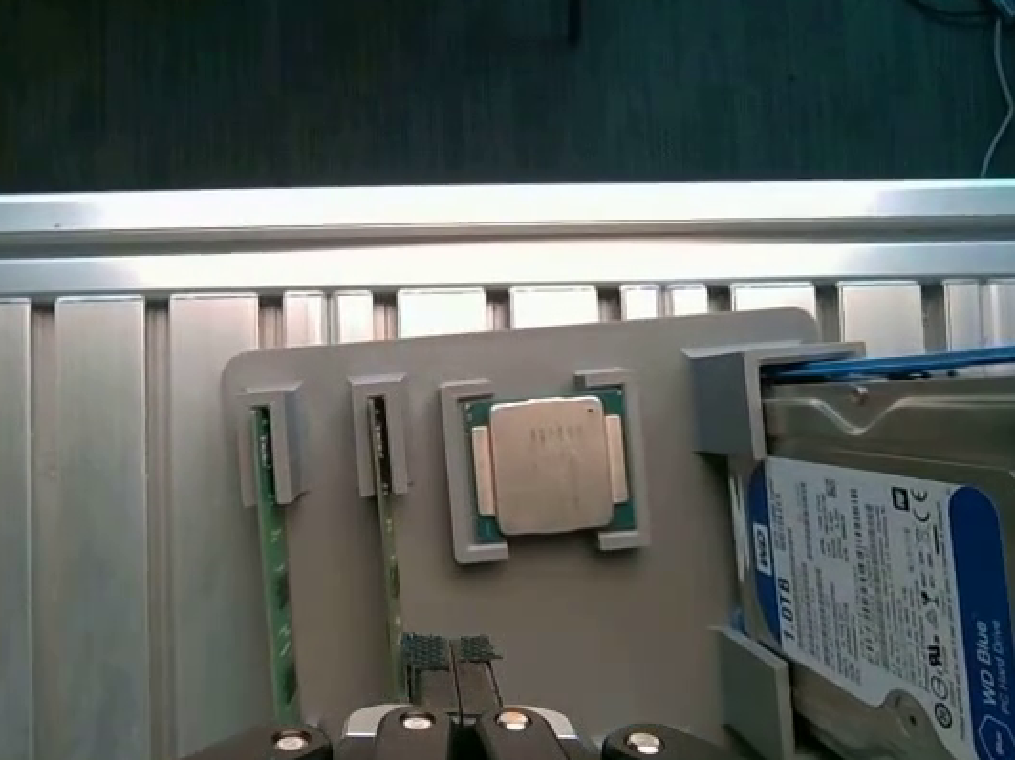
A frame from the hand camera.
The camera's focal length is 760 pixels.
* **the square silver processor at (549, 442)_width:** 3.7 centimeters
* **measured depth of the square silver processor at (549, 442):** 24.4 centimeters
